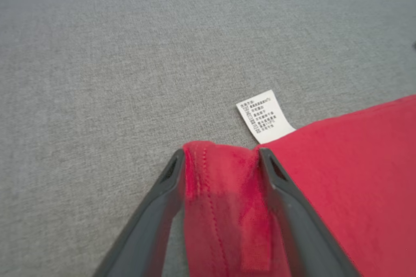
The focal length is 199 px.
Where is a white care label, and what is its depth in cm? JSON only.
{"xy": [265, 116], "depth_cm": 12.3}
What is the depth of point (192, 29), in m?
0.150
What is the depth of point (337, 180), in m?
0.111
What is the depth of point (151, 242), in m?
0.061
